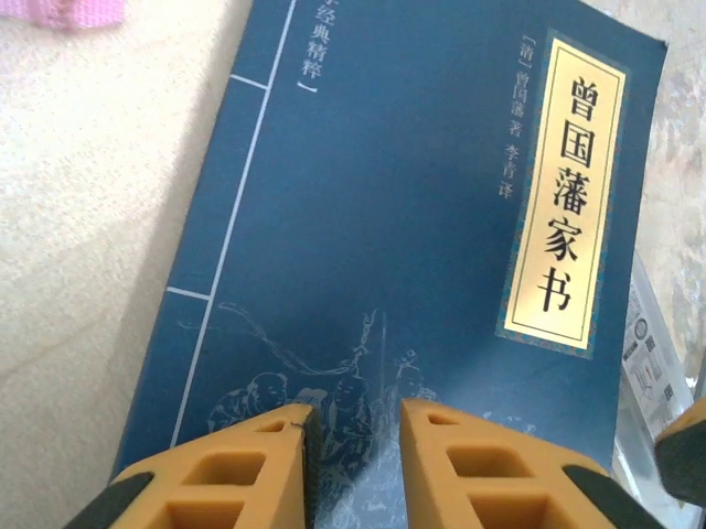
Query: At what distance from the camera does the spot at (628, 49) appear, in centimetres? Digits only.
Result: 14.2
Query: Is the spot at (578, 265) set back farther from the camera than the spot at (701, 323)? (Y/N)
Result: N
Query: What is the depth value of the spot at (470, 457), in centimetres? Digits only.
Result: 7.1
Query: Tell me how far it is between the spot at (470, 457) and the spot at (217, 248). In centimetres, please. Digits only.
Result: 6.3
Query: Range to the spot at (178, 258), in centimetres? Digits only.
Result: 8.9
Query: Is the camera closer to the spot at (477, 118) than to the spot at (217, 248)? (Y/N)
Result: N
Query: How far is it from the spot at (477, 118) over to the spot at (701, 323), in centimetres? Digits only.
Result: 20.2
